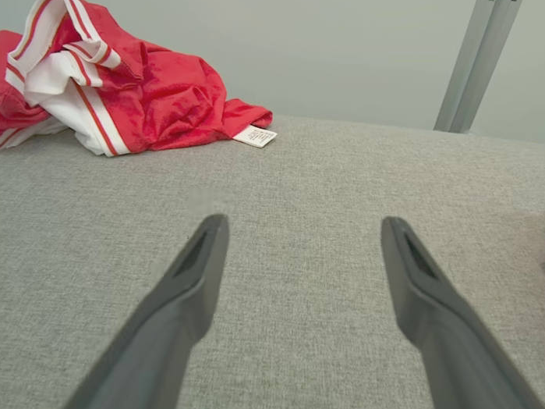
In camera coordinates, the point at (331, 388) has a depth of 16.5 centimetres.
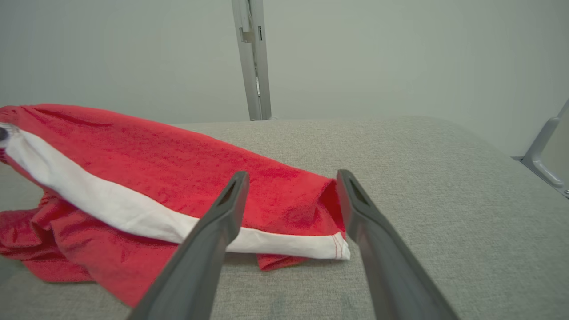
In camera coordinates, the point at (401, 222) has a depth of 20.8 centimetres.
